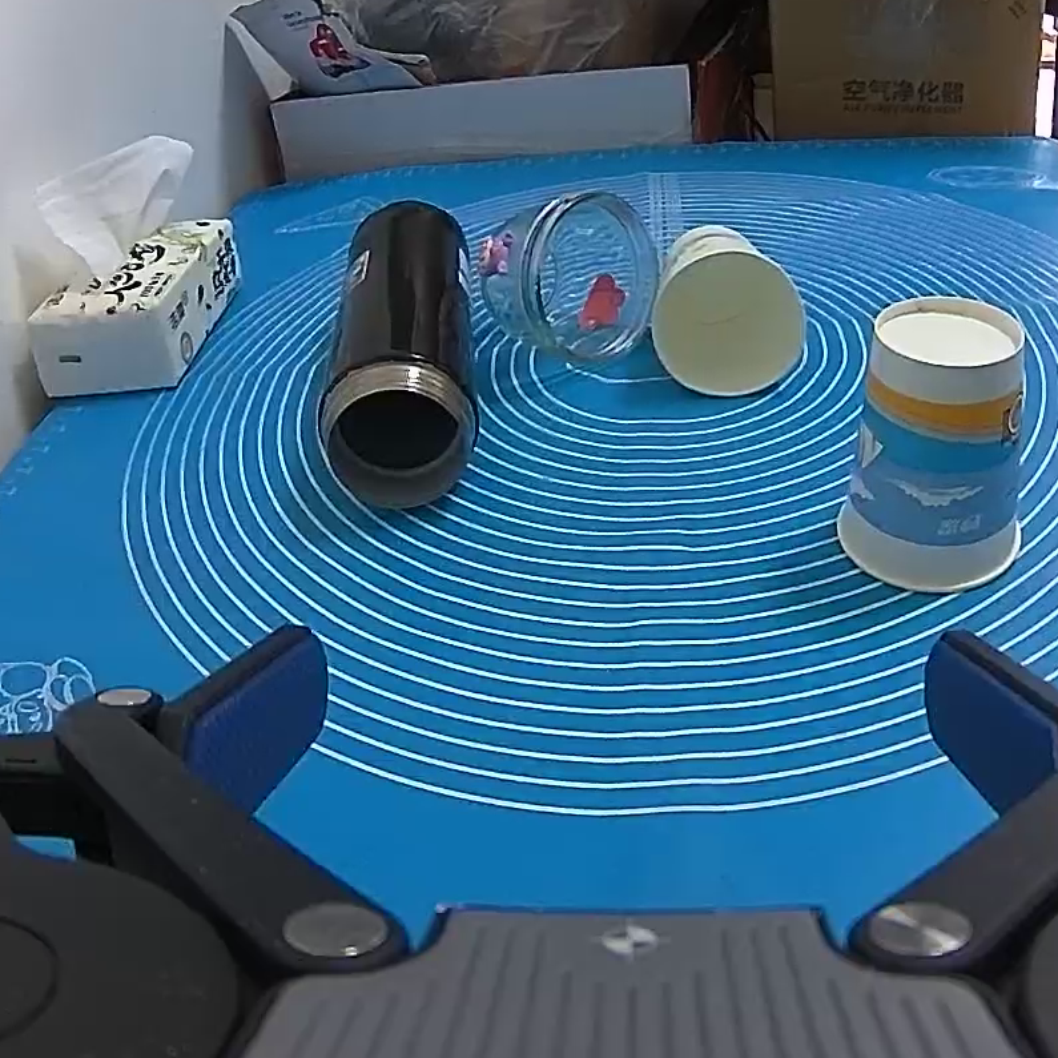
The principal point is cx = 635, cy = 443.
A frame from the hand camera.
**Measured from the camera, what are the coordinates of the black flask along x right, y down, z forward? Please use millimetres.**
(-91, -19, 388)

